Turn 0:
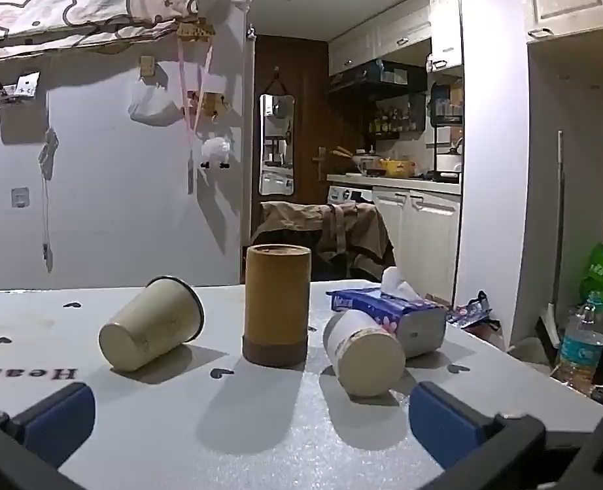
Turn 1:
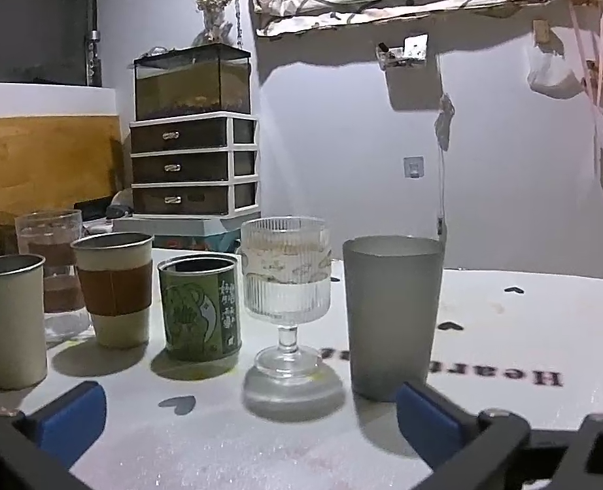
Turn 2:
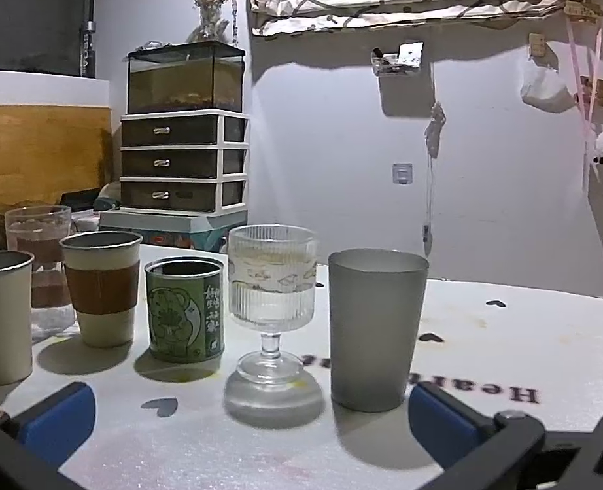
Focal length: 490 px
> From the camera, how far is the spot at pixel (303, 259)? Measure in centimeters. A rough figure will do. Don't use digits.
thirty-eight centimetres
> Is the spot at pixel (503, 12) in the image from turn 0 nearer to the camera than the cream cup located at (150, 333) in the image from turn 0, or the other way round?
the cream cup located at (150, 333) in the image from turn 0
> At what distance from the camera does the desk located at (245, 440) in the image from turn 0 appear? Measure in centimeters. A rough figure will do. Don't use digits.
thirty-five centimetres
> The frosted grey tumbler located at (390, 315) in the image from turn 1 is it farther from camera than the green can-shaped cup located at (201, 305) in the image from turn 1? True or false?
false
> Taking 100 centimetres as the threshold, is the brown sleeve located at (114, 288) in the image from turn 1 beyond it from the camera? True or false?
false
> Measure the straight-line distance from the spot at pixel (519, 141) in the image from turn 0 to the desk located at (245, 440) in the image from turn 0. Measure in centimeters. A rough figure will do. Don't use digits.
one hundred sixty-seven centimetres
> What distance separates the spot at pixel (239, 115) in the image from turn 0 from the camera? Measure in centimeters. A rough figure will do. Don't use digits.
one hundred thirty-six centimetres
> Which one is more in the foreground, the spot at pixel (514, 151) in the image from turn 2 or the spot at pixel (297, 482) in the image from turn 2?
the spot at pixel (297, 482) in the image from turn 2
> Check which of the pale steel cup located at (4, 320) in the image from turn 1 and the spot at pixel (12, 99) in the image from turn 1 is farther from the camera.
the spot at pixel (12, 99) in the image from turn 1
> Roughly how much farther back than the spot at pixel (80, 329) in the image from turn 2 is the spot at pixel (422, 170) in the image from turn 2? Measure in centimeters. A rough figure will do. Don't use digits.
eighty centimetres
